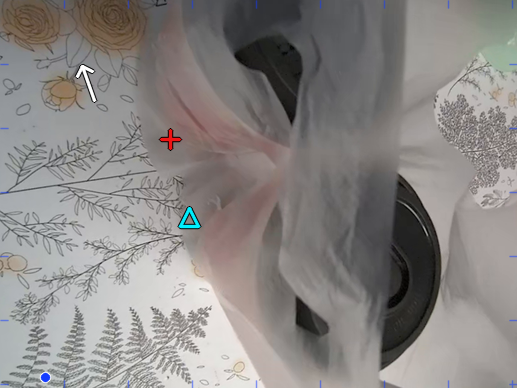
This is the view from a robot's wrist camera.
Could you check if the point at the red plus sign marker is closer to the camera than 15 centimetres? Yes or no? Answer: No
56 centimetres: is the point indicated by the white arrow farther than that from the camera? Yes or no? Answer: No
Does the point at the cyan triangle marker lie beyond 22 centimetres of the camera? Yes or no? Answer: Yes
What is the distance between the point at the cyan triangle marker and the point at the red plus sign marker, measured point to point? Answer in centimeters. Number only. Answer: 5.3
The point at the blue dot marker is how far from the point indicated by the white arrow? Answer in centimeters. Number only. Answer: 18.4
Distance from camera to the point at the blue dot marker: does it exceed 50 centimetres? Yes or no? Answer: No
